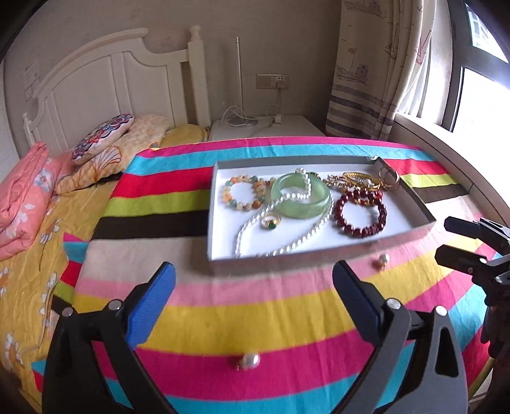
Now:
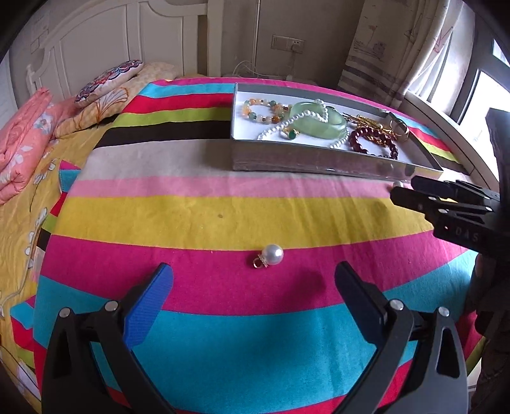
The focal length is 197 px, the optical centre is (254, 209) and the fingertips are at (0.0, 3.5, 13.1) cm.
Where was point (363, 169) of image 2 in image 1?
[345, 253]
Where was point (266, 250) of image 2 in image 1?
[245, 359]
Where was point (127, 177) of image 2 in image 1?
[124, 281]
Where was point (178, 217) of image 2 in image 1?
[173, 326]
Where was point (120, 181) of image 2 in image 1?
[119, 284]
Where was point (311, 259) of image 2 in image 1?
[286, 357]
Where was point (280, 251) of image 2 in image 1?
[257, 358]
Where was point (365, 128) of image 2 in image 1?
[351, 192]
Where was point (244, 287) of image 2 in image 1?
[231, 383]
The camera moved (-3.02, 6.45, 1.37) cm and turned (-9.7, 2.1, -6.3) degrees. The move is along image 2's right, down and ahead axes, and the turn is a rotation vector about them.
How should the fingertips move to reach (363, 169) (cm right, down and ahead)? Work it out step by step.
Match in image 1: (345, 253)
Lens distortion: too large to triangulate
Depth by eye ~ 17.5 cm
Right of the camera ~ 11.0 cm
Down from the camera ~ -4.0 cm
Offset = (right, down, depth) - fingertips = (11.0, -4.0, 17.5) - (0.0, 3.5, 13.1) = (11.0, -7.5, 4.4) cm
Between the fingers? no
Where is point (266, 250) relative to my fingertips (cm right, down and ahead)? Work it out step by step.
Match in image 1: (245, 359)
Lens distortion: too large to triangulate
Depth by eye ~ 11.9 cm
Right of the camera = (x - centre x) * depth / focal length = (266 - 254) * 11.9 / 197 = 0.7 cm
Down from the camera = (y - centre y) * depth / focal length = (250 - 209) * 11.9 / 197 = 2.5 cm
Offset = (right, down, depth) - fingertips = (0.7, 2.5, 11.9) - (0.0, 3.5, 13.1) = (0.7, -1.0, -1.2) cm
Between the fingers? maybe
